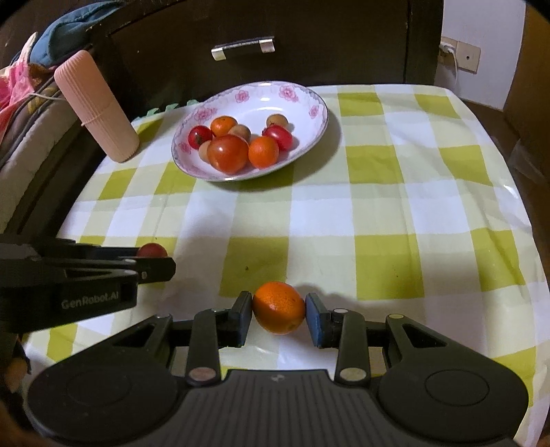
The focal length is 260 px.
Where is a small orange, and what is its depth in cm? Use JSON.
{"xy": [277, 306], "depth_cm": 13.4}
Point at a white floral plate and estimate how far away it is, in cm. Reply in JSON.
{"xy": [249, 103], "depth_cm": 31.8}
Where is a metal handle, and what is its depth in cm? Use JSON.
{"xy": [264, 44], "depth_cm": 27.0}
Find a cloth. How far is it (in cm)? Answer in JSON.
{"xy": [402, 213], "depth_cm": 21.3}
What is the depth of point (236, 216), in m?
0.247
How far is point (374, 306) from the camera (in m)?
0.182
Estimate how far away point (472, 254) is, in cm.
17.6
